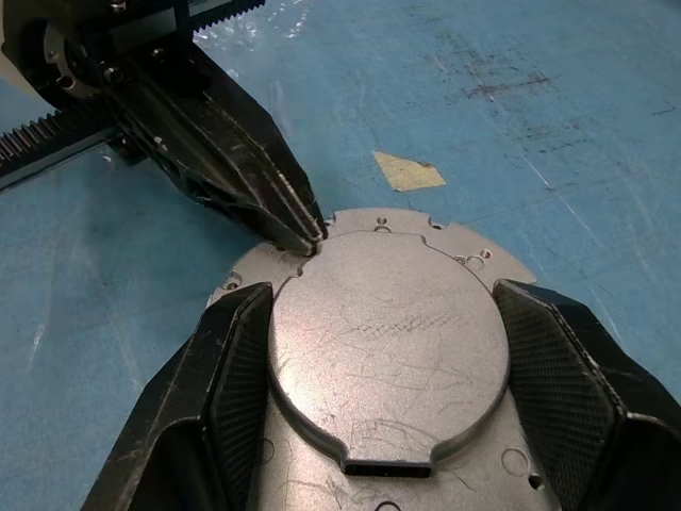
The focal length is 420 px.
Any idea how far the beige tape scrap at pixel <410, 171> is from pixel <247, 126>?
My estimate is 9.9cm.

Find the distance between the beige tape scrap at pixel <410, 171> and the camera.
Approximately 19.5cm.

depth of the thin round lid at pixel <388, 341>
Maybe 9.2cm.

